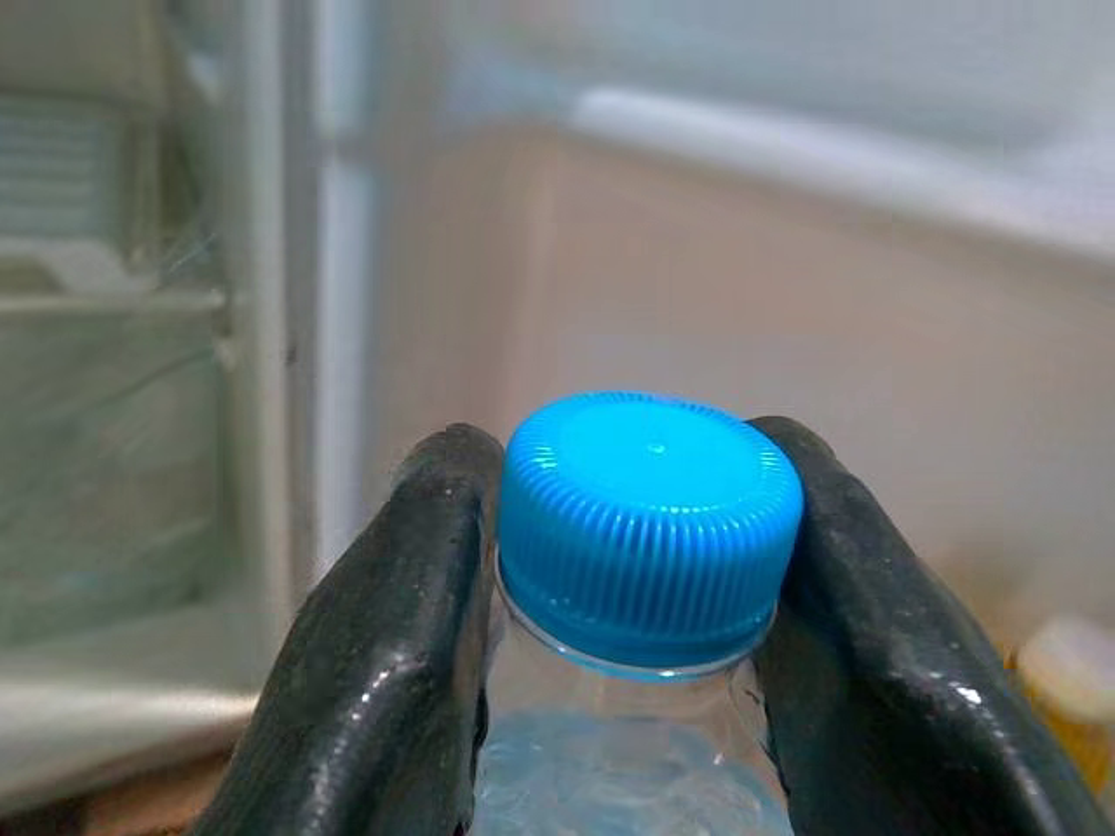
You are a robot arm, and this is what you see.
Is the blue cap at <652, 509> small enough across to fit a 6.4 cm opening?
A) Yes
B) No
A
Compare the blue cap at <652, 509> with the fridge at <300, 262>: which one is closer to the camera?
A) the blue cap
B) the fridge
A
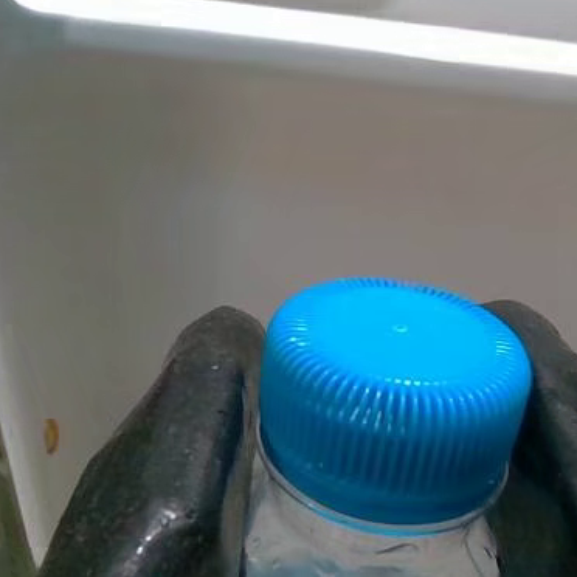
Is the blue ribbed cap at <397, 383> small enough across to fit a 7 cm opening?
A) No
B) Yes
B
